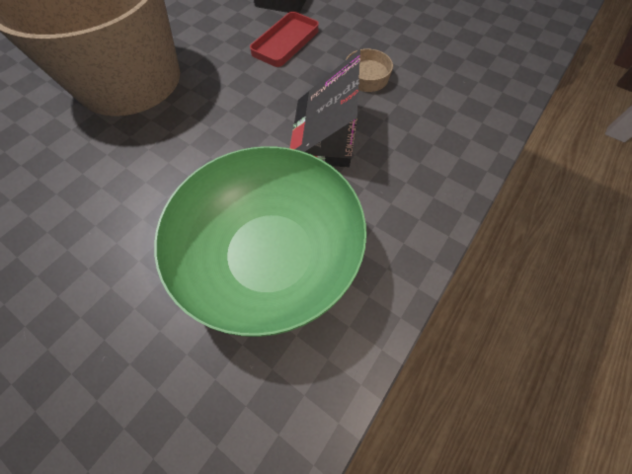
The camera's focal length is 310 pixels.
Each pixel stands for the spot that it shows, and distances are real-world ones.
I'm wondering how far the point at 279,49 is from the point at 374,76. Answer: 5.0in
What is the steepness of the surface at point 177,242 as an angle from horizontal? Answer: 57°
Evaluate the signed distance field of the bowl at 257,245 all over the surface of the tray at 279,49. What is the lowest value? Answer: 6.9in
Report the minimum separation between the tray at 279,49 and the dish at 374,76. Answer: 2.7in
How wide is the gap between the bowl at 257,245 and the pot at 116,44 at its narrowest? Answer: 5.6in
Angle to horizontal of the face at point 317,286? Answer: 32°
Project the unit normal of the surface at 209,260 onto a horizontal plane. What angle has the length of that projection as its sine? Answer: 29°
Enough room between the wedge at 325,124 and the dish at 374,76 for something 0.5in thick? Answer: yes
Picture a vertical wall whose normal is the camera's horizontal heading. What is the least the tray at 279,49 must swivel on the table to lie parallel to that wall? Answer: 57°
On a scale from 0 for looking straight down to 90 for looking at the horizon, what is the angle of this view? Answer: 26°
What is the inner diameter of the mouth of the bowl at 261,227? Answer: 6.0in
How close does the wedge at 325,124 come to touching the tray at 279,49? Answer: 2.4in
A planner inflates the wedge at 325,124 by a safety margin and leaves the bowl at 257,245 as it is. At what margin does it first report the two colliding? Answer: 1.2in
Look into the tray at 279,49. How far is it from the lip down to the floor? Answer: 0.3in
